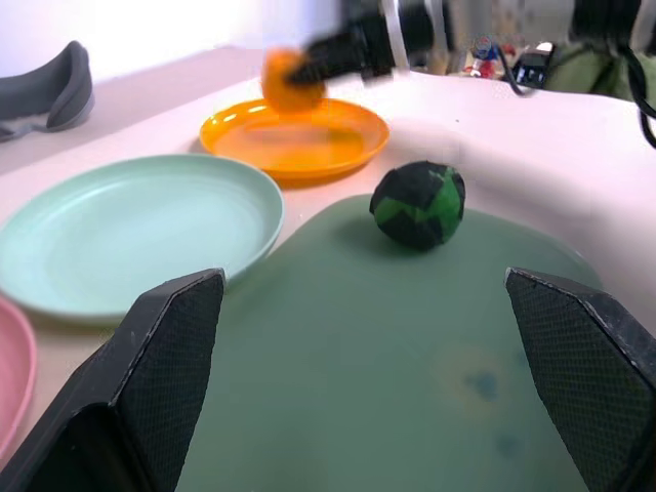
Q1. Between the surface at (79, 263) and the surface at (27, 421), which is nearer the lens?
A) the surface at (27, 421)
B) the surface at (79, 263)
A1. A

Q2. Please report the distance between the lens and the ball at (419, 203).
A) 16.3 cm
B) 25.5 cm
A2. B

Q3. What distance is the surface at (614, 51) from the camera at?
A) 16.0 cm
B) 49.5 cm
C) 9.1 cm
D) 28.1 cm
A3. D

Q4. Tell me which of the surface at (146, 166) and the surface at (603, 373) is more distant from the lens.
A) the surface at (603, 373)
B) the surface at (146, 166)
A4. B

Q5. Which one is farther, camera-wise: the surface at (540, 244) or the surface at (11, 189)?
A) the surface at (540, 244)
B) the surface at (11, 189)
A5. B

